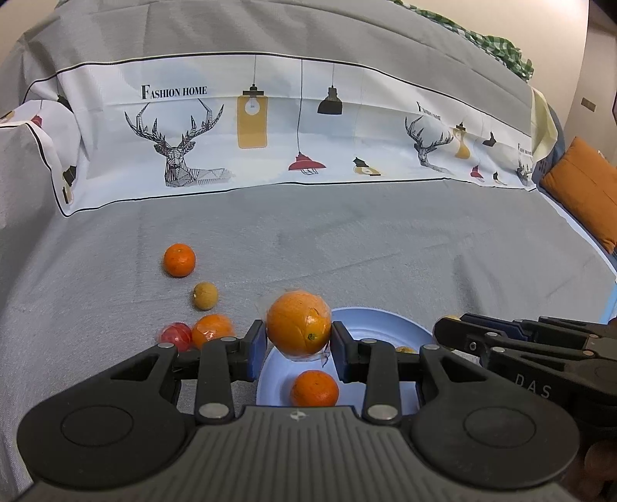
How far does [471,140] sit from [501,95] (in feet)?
0.866

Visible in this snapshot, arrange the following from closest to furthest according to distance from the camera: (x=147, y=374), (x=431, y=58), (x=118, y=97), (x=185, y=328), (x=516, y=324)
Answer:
1. (x=147, y=374)
2. (x=516, y=324)
3. (x=185, y=328)
4. (x=118, y=97)
5. (x=431, y=58)

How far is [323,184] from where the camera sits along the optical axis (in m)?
0.527

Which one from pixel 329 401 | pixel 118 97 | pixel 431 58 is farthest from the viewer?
pixel 431 58

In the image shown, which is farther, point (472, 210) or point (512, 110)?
point (512, 110)

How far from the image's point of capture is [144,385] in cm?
6.4

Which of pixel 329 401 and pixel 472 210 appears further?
pixel 472 210

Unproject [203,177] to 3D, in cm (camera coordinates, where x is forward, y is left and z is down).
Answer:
(47.8, 17.4, -14.3)

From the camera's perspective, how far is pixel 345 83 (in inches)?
20.89

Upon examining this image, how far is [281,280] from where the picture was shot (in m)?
0.333

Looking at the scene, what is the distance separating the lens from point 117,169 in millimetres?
433

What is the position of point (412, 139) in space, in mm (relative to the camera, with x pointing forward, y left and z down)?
(661, -290, -305)

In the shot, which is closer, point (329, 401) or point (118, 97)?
point (329, 401)

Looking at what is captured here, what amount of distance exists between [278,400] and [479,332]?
16.1 centimetres

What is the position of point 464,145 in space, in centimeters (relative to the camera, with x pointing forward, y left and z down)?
(72.0, -49.6, -33.8)

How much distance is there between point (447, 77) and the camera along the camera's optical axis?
60.1 centimetres

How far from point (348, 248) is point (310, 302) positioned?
0.261 meters

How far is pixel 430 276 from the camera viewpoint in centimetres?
37.8

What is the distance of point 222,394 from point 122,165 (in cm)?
52.4

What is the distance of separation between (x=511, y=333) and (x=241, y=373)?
177mm

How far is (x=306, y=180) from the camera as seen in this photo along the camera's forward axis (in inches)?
20.60

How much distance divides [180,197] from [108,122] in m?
0.215

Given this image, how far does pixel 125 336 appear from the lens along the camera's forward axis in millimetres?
233
